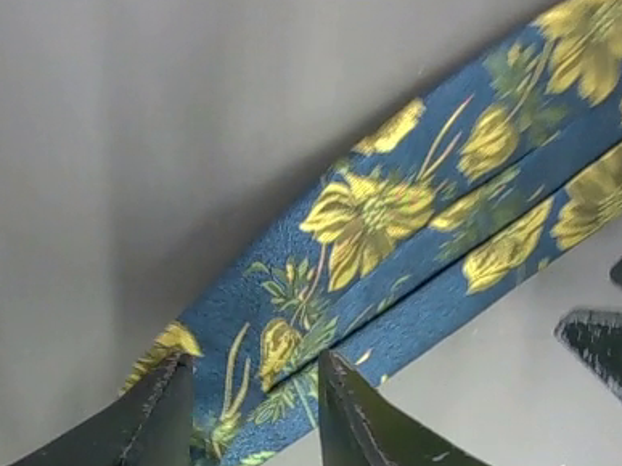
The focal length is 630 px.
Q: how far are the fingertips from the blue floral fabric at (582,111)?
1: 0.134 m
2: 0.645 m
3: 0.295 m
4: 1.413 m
1
